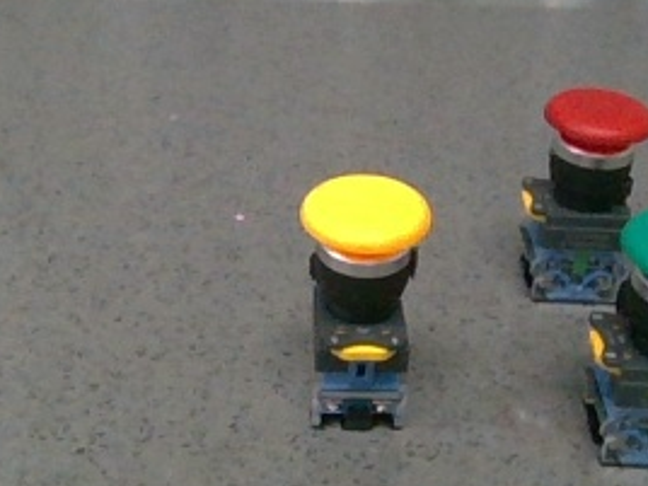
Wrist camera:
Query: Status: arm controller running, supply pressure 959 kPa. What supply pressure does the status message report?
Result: The reported supply pressure is 959 kPa.
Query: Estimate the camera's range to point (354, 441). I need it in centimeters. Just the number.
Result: 30.9
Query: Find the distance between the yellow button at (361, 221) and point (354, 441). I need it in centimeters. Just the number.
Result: 7.2
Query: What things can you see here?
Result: I can see a yellow, a red and a green mushroom-style push button.
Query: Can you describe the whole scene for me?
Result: Three push-button switches with rounded mushroom-shaped tops stand on a grey, speckled surface. A yellow one is near the middle, while a red one and a partly cut-off green one are on the right. The left side of the surface is mostly empty.
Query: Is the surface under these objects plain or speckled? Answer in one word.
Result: Speckled
